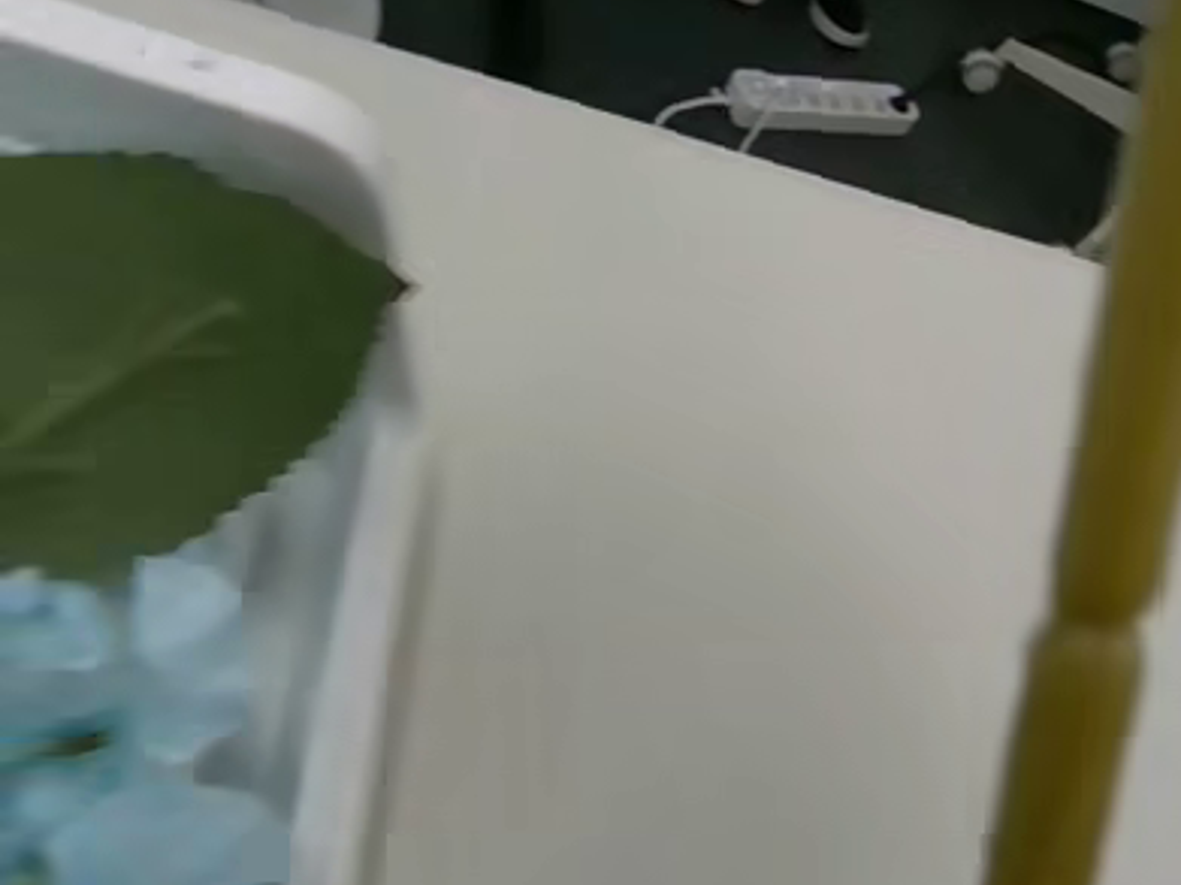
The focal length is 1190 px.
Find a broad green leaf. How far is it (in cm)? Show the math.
Location: (149, 354)
Endpoints: (202, 170), (202, 536)
Size in pixels = 536 − 170 = 366 px
Physical size ≈ 6.8 cm
Distance = focal length × physical size / size in pixels = 1190 × 6.8 / 366 = 22.1 cm
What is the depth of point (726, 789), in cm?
33.7
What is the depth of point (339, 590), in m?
0.276
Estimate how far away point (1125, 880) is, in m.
0.381
